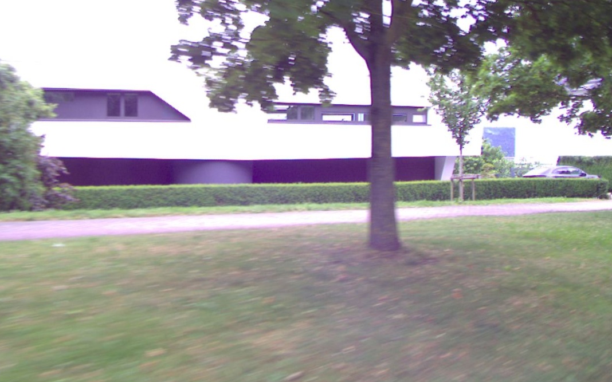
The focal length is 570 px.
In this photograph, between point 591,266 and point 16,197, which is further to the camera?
point 16,197

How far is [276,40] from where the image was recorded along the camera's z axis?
612cm

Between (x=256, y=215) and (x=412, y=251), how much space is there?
6958 millimetres

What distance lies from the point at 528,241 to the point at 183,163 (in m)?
22.8

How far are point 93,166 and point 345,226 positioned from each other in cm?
2387

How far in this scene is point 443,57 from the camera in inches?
361

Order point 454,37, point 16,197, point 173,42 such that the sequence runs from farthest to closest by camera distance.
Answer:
point 16,197, point 454,37, point 173,42

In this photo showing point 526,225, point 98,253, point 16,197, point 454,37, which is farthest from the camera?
point 16,197

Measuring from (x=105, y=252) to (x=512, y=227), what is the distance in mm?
7415

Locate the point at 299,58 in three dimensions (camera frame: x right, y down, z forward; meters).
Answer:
(-0.11, -1.94, 8.64)

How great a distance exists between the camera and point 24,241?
25.3 feet

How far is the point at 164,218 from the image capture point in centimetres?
1192

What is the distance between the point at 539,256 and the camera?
7614 mm

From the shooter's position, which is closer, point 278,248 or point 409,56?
point 278,248

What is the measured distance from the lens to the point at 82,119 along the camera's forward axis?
26.4 m

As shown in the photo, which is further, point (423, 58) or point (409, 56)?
point (423, 58)

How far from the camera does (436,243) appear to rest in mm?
7678

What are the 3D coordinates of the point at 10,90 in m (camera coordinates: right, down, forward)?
(-9.22, -3.00, 16.72)

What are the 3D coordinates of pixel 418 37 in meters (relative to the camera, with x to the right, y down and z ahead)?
(1.47, -1.97, 7.69)

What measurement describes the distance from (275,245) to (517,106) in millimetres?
11019

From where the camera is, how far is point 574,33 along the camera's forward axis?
800 centimetres

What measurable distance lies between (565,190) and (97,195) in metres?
20.1

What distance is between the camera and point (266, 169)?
36835 millimetres
